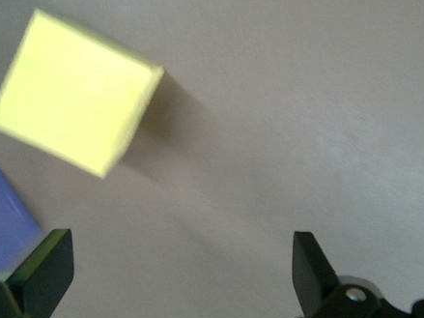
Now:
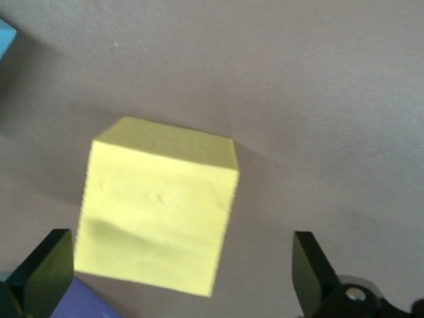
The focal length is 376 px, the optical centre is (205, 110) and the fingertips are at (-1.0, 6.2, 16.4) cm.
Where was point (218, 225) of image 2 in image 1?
[126, 111]
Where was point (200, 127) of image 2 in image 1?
[138, 50]
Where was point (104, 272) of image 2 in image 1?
[14, 128]
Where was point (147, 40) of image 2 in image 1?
out of view
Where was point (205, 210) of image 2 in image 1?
[118, 95]
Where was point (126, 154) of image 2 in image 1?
[61, 29]
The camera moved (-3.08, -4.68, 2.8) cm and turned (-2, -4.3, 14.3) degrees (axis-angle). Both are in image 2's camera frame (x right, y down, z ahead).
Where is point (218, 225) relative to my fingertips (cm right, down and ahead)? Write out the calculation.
Same point in image 1: (126, 111)
Lens distortion: small
Without the rotation = (126, 111) rotated by (2, 4.3, -14.3) degrees = (156, 114)
Parallax in y = 114 - 225 = -111 px
Pixels from centre = 114 - 110 = 4 px
Depth = (focal length * move down - pixels from centre * move ahead) / parallax = (376 * (-4.68) - 4 * 2.8) / (-111) = (-1759.68 - 11.2) / (-111) = -1770.88 / (-111) = 16.0 cm
Right of the camera = (x - centre x) * depth / focal length = (218 - 205) * 16.0 / 376 = 0.6 cm
Down from the camera = (y - centre y) * depth / focal length = (225 - 110) * 16.0 / 376 = 4.9 cm
Offset = (right, down, depth) - fingertips = (0.6, 4.9, 16.0) - (-1.0, 6.2, 16.4) = (1.6, -1.3, -0.4) cm
Would closing now pinch that exact spot? maybe
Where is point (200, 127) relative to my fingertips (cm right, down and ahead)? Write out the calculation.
Same point in image 1: (138, 50)
Lens distortion: small
Without the rotation = (138, 50) rotated by (2, 4.3, -14.3) degrees = (152, 52)
Parallax in y = 52 - 127 = -75 px
Pixels from centre = 52 - 110 = -58 px
Depth = (focal length * move down - pixels from centre * move ahead) / parallax = (376 * (-4.68) - (-58) * 2.8) / (-75) = (-1759.68 - (-162.4)) / (-75) = -1597.28 / (-75) = 21.3 cm
Right of the camera = (x - centre x) * depth / focal length = (200 - 205) * 21.3 / 376 = -0.3 cm
Down from the camera = (y - centre y) * depth / focal length = (127 - 110) * 21.3 / 376 = 1.0 cm
Offset = (right, down, depth) - fingertips = (-0.3, 1.0, 21.3) - (-1.0, 6.2, 16.4) = (0.7, -5.2, 4.9) cm
Would closing now pinch that exact spot? no
